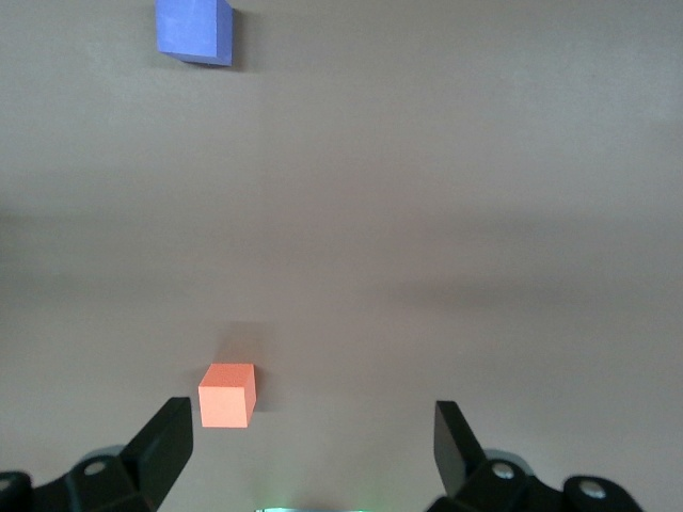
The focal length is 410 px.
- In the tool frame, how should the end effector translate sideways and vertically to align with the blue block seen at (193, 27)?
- left 0.136 meters, then up 0.258 meters
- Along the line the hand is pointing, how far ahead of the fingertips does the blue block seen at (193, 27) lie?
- 0.275 meters
